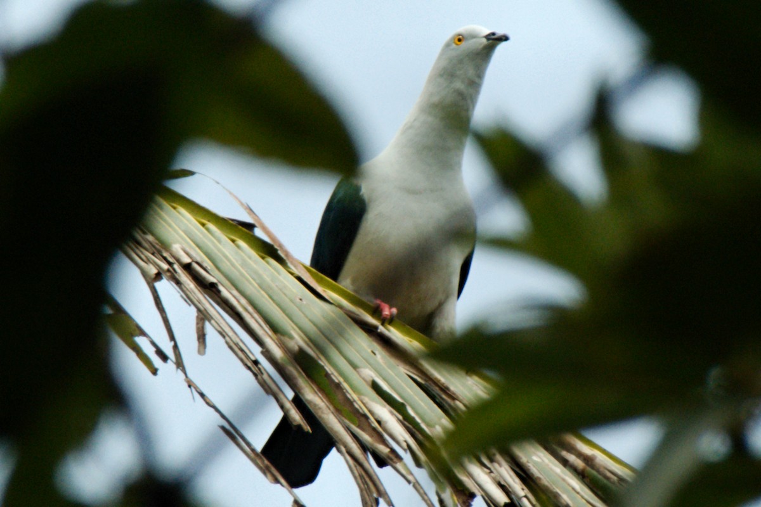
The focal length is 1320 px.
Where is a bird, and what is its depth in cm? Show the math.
Position in the image: (403, 227)
Edges: (296, 485), (482, 29)
Size in the image = sqrt((482 - 296)**2 + (485 - 29)**2) = 492 px
True size ~ 39.0 cm
Depth = focal length * true size / size in the image = 1320 * 39.0 / 492 = 104.6 cm
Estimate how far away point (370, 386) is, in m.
0.691
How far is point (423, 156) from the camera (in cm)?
104.0
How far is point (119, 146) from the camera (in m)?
0.458
